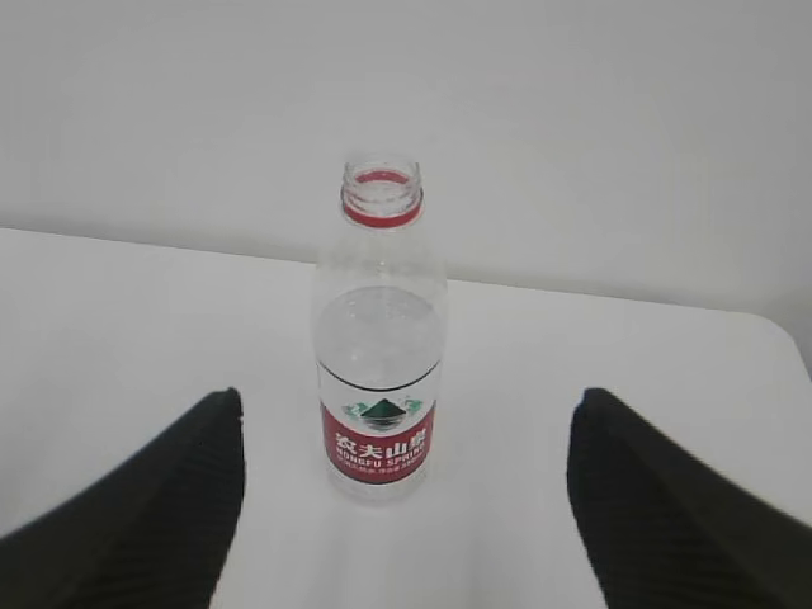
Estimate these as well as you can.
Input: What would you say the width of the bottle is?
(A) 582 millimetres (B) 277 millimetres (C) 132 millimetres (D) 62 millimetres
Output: D
